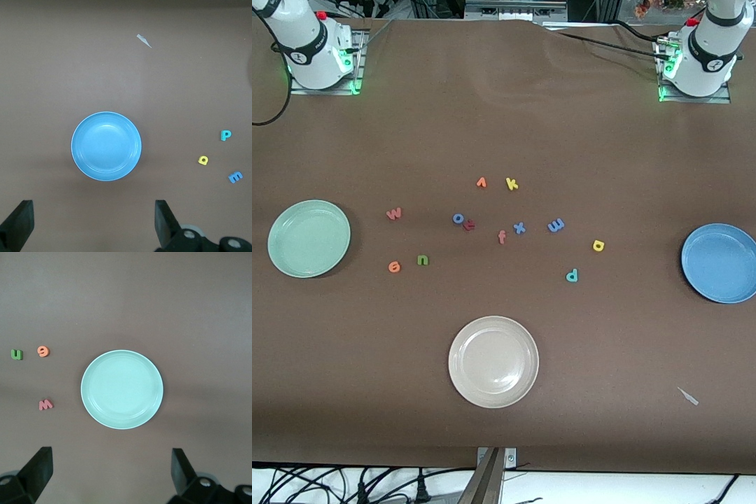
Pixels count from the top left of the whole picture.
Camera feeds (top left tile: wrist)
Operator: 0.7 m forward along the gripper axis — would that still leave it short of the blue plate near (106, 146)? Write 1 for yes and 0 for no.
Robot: 0
